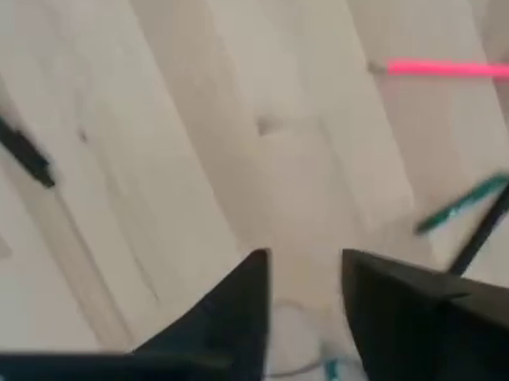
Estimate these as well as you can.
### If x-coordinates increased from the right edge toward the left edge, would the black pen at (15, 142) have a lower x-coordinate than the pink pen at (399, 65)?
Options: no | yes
no

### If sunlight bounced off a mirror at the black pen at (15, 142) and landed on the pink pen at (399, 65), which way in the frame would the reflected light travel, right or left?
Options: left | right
right

